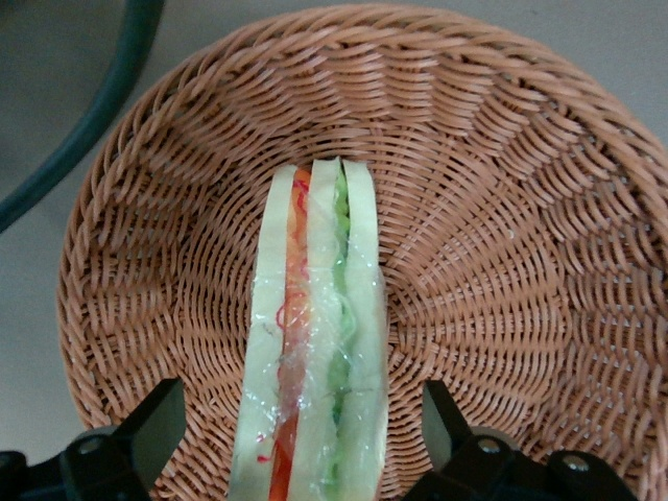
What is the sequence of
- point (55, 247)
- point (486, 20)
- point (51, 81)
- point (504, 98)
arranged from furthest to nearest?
point (55, 247)
point (51, 81)
point (486, 20)
point (504, 98)

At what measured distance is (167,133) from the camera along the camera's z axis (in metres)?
0.18

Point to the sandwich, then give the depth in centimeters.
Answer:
[314, 355], 13.8 centimeters

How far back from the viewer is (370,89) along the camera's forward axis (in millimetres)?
183

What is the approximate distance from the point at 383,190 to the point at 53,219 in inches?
8.08

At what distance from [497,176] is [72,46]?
9.59 inches

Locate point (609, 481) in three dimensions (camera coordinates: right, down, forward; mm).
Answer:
(61, 51, 91)

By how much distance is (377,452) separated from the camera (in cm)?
13.2

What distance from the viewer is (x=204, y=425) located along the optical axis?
0.24 meters

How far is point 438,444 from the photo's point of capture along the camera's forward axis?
12.4cm

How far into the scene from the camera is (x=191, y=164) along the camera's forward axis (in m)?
0.20

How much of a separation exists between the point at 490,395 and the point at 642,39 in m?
0.19

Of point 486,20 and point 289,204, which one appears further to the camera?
point 486,20

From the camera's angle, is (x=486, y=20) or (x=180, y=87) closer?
(x=180, y=87)

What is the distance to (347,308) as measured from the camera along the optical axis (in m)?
0.15

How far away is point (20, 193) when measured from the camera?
24.9cm

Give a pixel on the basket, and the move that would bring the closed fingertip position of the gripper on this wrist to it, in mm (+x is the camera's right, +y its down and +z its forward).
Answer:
[500,209], offset (93, -75, 36)

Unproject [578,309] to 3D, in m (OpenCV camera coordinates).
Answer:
(0.121, 0.027, 0.202)

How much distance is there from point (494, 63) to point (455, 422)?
128mm
